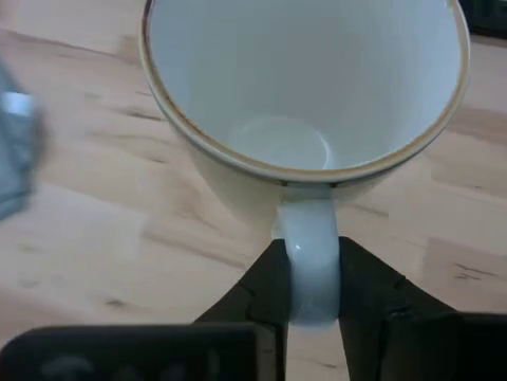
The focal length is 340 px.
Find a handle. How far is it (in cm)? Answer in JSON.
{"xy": [306, 215], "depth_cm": 9.4}
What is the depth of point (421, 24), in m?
0.109
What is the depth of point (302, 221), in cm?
9.4
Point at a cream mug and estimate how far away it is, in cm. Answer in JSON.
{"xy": [308, 88], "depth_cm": 14.7}
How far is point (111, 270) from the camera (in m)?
0.273
